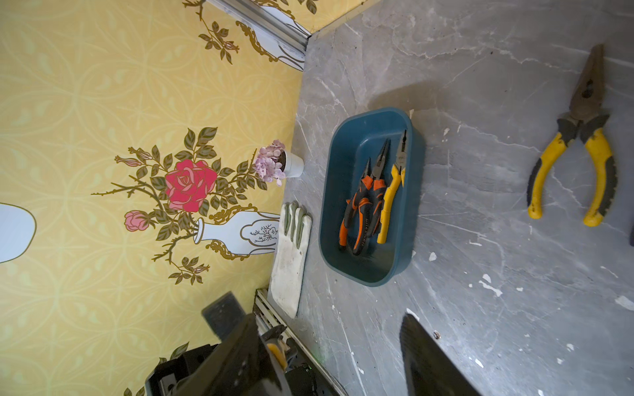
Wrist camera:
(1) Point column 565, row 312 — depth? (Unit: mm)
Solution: 219
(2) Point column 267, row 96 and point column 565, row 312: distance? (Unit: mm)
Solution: 690
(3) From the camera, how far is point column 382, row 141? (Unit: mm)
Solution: 397
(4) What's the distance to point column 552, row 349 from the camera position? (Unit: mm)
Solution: 222
